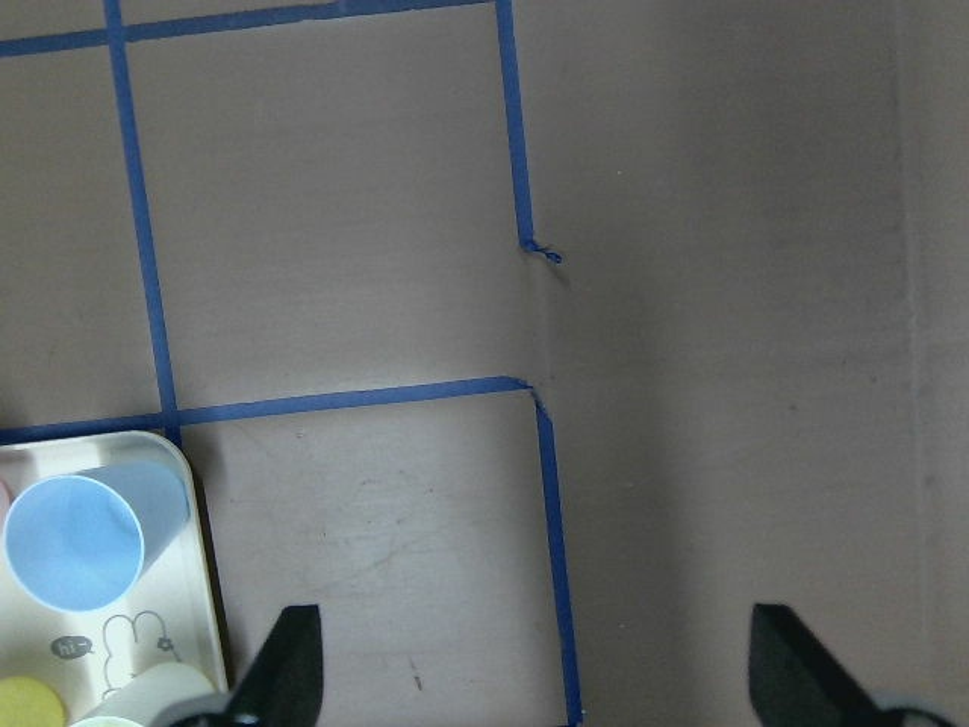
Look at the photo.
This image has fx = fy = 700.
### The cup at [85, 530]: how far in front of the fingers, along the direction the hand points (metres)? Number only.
0.265

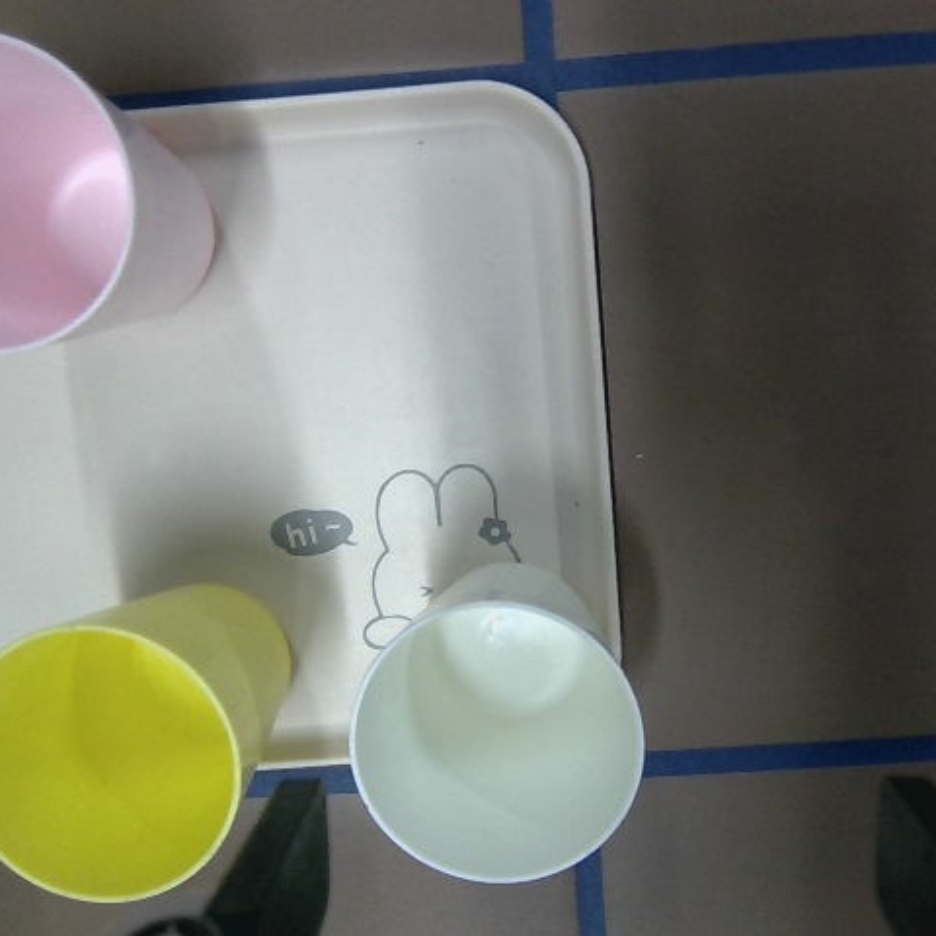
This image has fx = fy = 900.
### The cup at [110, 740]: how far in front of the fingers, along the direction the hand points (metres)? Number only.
0.120

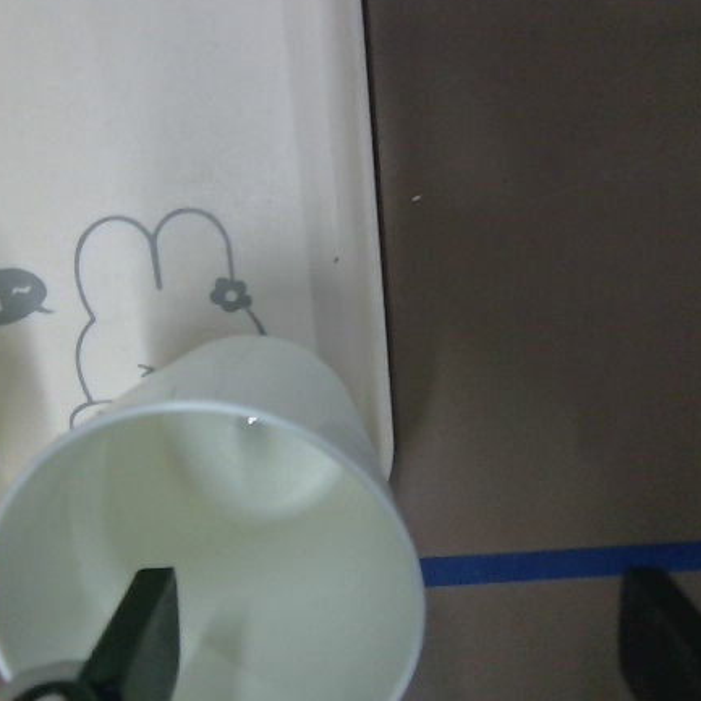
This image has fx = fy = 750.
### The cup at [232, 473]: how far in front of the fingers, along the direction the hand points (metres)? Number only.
0.054

